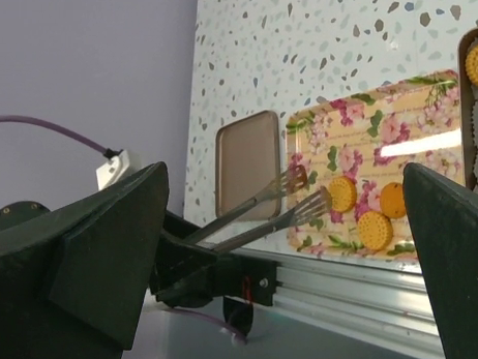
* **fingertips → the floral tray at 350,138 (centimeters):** 43
